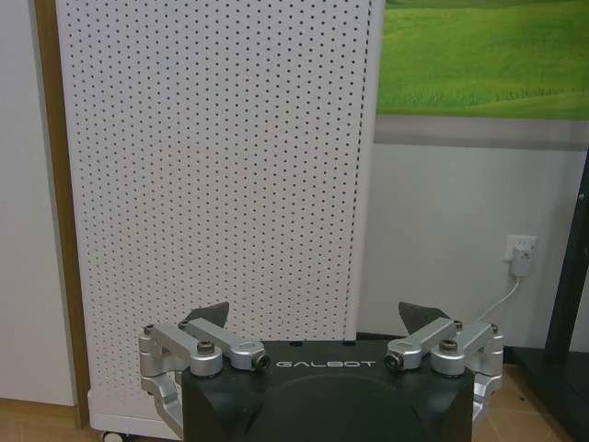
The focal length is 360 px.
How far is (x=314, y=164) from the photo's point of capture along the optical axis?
1.991ft

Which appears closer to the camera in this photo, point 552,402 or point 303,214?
point 303,214

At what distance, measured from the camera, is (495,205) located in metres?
1.082

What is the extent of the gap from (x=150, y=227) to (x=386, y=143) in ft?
2.376

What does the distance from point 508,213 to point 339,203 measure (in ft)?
2.403

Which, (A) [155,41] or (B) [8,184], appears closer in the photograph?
(A) [155,41]

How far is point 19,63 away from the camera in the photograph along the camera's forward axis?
64.8 centimetres

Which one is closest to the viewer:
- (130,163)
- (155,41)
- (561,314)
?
(155,41)

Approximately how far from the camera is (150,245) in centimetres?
67.2

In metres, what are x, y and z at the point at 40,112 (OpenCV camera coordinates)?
(-0.475, -0.210, 0.665)

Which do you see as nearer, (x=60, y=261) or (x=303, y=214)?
(x=303, y=214)

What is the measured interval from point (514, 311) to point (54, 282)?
1.272 metres

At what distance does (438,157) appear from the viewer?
3.514 ft

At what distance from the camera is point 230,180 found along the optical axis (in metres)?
0.628

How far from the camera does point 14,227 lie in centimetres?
72.2

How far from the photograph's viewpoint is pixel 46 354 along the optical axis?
782 millimetres

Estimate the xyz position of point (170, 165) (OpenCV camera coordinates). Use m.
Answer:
(-0.221, -0.106, 0.633)

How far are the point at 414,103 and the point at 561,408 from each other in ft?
2.854

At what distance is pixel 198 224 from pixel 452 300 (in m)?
0.884

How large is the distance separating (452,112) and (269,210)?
27.93 inches

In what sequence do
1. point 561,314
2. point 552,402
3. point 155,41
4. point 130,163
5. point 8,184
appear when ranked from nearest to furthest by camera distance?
point 155,41
point 130,163
point 8,184
point 552,402
point 561,314

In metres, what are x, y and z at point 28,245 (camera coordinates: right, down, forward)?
(-0.546, 0.040, 0.727)

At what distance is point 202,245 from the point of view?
0.661 meters
